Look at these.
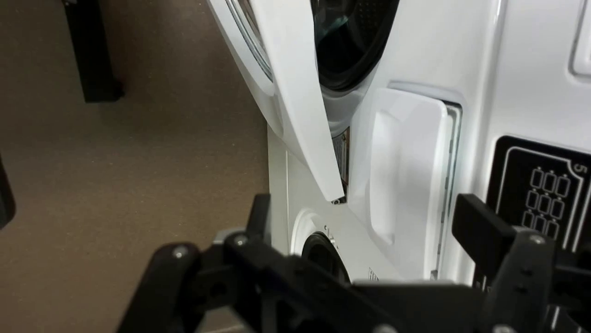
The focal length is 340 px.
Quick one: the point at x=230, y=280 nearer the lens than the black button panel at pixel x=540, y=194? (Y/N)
Y
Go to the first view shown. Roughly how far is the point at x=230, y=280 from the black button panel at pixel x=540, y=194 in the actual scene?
0.147 m
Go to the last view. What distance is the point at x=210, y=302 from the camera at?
0.114 m
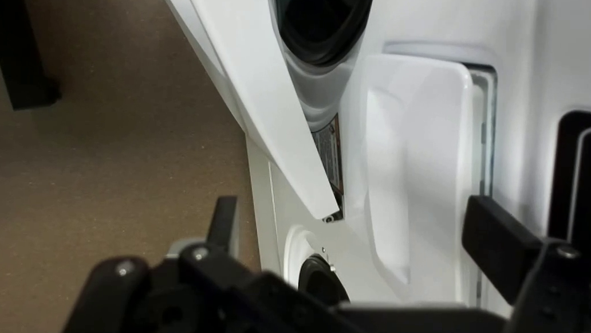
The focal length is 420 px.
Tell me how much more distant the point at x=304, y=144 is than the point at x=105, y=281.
0.184 m
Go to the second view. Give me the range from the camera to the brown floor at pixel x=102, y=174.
0.905 m
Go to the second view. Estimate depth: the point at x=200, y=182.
0.973 m
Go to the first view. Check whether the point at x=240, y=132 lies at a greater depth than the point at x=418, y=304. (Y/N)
Y
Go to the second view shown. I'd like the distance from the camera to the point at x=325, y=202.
0.328 m
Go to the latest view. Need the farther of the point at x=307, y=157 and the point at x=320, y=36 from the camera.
The point at x=320, y=36
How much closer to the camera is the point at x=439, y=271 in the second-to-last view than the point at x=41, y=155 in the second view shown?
0.629 m
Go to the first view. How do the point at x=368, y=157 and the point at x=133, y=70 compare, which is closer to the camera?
The point at x=368, y=157
